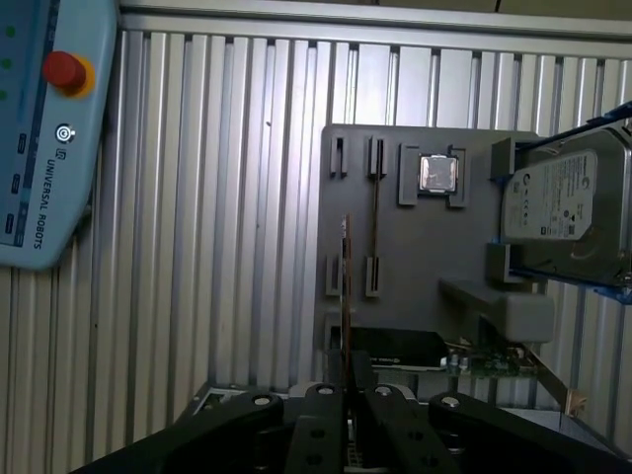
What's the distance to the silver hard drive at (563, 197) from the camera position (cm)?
about 27.5 cm
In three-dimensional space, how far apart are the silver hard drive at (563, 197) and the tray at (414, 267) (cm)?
about 13.6 cm
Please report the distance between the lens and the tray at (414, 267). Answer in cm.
about 36.8 cm
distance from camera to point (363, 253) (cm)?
about 36.7 cm
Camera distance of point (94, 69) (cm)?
about 33.1 cm
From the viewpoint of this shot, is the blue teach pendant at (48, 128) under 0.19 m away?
no
